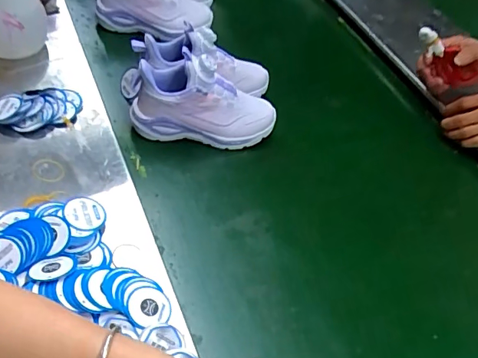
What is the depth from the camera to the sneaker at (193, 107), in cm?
63.7
